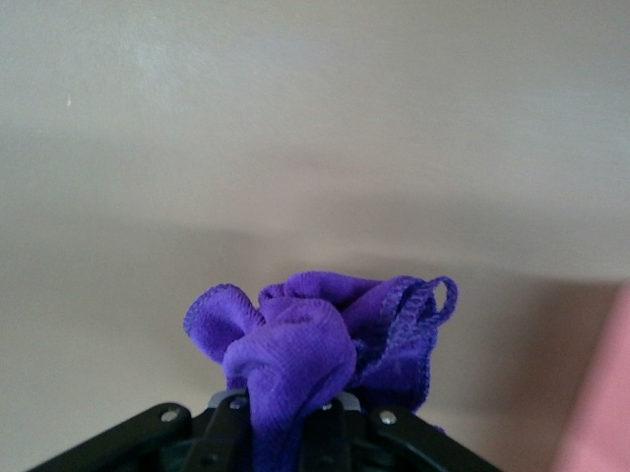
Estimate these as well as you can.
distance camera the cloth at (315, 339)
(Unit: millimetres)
about 113 mm
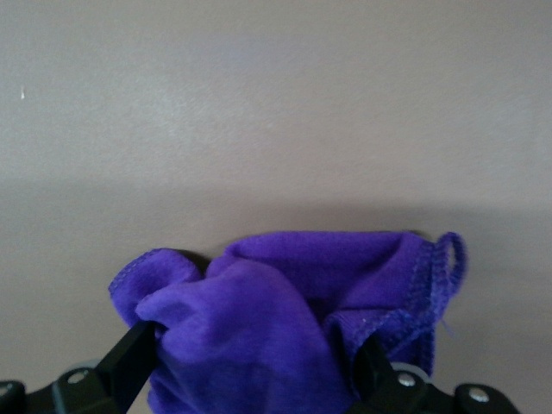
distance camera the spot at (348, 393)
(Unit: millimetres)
about 129 mm
